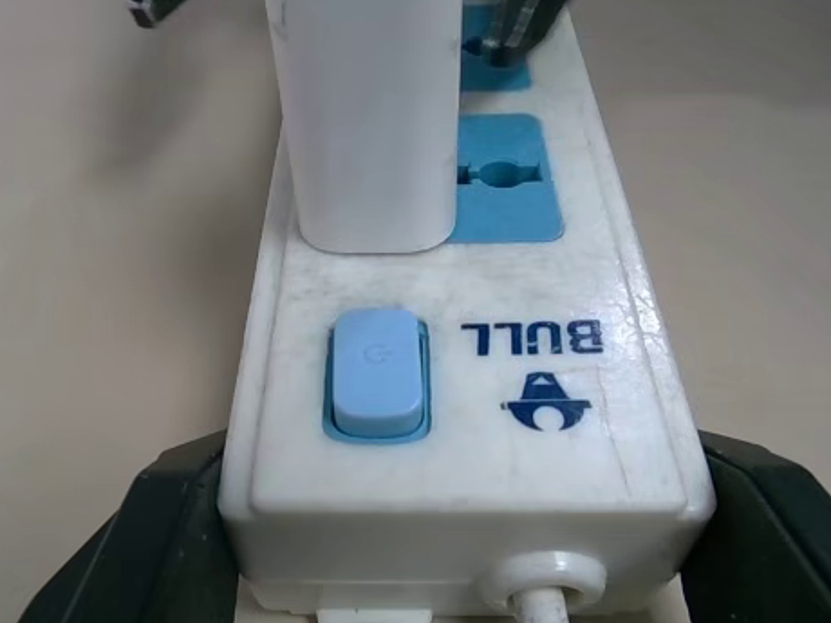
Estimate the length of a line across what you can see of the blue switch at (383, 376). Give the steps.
Physical size ≈ 1.3 cm
Opposite edges: (326, 376), (429, 376)
Size in pixels = 429 - 326 = 103 px
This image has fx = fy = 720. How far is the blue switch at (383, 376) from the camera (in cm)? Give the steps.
Depth = focal length * physical size / size in pixels = 720 * 1.3 / 103 = 9.1 cm
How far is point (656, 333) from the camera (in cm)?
9.5
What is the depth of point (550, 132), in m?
0.12
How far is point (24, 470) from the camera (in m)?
0.12
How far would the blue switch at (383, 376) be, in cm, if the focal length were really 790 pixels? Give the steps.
Depth = focal length * physical size / size in pixels = 790 * 1.3 / 103 = 10.0 cm
